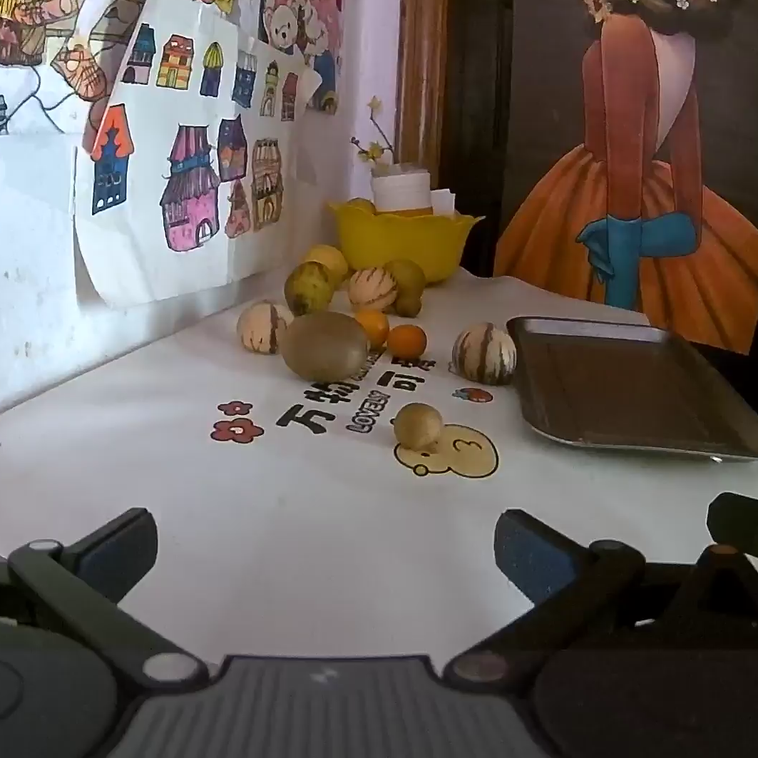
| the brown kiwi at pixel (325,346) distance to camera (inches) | 14.4 |
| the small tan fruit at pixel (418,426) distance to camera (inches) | 11.5 |
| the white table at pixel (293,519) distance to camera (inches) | 9.3 |
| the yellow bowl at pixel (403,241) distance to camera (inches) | 25.4 |
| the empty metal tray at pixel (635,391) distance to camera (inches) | 15.8 |
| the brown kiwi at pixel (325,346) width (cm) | 6.5 |
